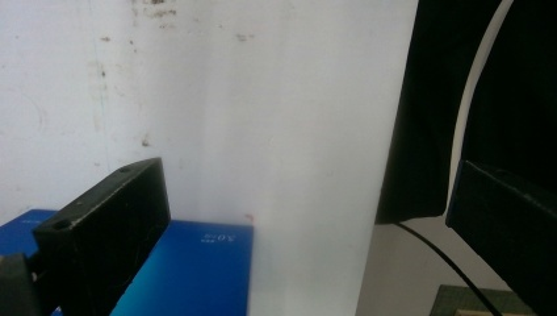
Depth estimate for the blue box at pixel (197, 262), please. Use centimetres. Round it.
26cm
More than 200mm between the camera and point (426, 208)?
yes
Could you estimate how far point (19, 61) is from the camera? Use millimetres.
267mm
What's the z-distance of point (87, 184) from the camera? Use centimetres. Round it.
31cm
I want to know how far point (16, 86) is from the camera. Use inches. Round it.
11in
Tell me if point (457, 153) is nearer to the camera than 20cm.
no
